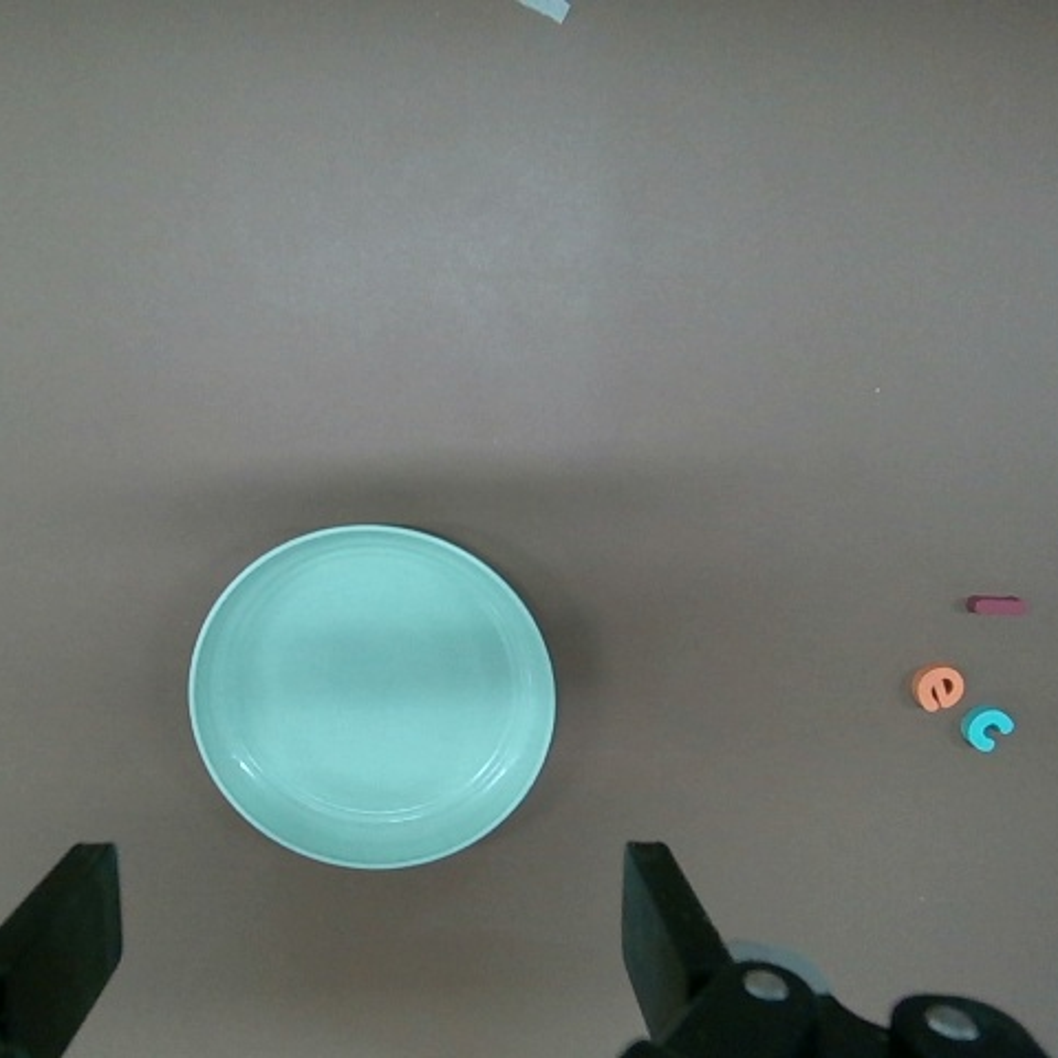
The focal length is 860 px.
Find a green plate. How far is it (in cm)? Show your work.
Pixel: (373, 673)
Edges: (190, 696), (554, 696)
Apparent span = 554 - 190 = 364 px
Physical span ≈ 19.5 cm
Depth = focal length × physical span / apparent span = 860 × 19.5 / 364 = 46.1 cm
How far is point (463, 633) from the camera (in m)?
0.47
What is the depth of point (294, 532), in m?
0.47
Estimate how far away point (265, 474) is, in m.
0.46
